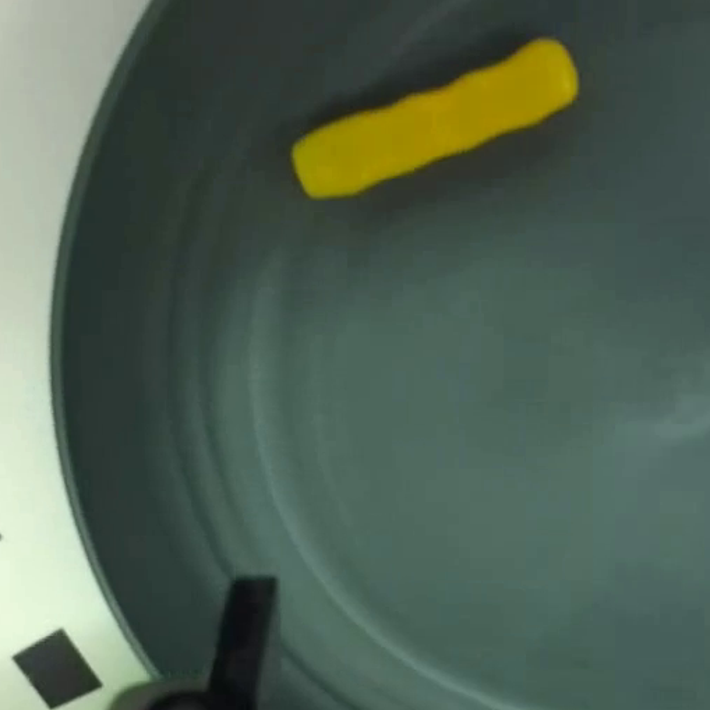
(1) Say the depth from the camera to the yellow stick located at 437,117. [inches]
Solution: 7 inches
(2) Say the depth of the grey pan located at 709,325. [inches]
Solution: 8 inches
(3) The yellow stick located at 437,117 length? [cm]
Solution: 5 centimeters
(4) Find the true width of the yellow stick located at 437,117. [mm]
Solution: 12 millimeters
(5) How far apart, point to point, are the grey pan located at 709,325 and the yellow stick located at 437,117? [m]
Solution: 0.07 meters
